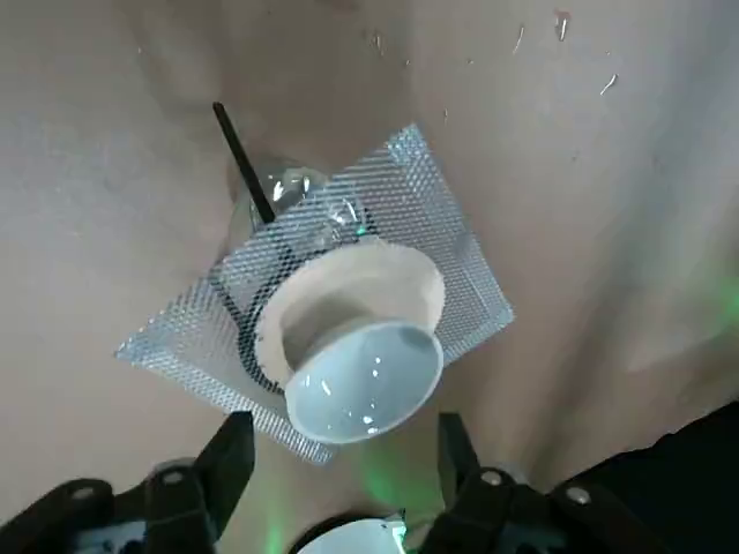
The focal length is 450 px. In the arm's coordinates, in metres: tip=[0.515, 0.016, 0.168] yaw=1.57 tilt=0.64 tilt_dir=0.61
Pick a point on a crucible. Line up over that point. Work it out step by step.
Crucible: pixel (360, 375)
Spot straight below the gripper: (329, 387)
Error right in the picture: about 0.012 m
Error up in the picture: about 0.001 m
Picture right, in the arm's axes = (cos(yaw), sin(yaw)) = (cos(1.57), sin(1.57)) = (0.001, 1.000)
Picture up, in the arm's axes = (-sin(yaw), cos(yaw)) = (-1.000, 0.001)
Move = error right * picture right + error up * picture up = 0.012 * (0.001, 1.000) + 0.001 * (-1.000, 0.001) = (-0.001, 0.012) m
New position = tip + move = (0.515, 0.016) + (-0.001, 0.012) = (0.514, 0.028) m
Length of the move = sqrt((-0.001)^2 + 0.012^2) = 0.012 m
Lined up already (within 0.02 m)? 0.012 < 0.02, so yes
